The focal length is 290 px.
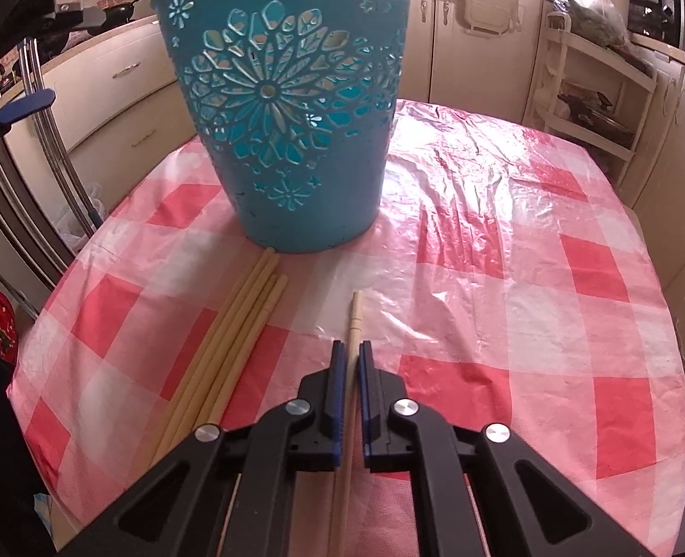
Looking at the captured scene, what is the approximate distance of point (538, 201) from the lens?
19.6cm

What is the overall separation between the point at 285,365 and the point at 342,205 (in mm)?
87

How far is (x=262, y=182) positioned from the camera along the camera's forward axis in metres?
0.133

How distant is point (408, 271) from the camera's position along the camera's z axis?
0.524 ft

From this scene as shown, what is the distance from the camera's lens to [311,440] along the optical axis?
0.069 metres

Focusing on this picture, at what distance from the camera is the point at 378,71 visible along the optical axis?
0.329 feet

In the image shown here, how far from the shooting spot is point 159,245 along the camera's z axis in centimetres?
18.8

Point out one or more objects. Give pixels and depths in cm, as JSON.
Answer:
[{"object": "single pale chopstick", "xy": [354, 314], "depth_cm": 14.4}, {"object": "teal cut-out basket", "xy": [288, 120], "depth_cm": 10.4}]

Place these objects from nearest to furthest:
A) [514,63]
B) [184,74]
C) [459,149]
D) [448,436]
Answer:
[448,436] < [184,74] < [459,149] < [514,63]

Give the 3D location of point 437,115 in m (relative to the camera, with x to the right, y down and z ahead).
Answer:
(0.113, -0.196, 0.298)

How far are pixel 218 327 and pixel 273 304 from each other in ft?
0.105

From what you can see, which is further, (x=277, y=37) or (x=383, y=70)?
(x=383, y=70)

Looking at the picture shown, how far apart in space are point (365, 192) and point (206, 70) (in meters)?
0.105

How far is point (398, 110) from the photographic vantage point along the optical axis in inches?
12.10

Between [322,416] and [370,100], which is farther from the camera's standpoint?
[370,100]

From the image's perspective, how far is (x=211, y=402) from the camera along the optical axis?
0.116m

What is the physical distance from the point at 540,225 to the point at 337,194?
0.507 feet

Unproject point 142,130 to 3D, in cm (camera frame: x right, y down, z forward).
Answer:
(-86.8, -63.4, 91.1)
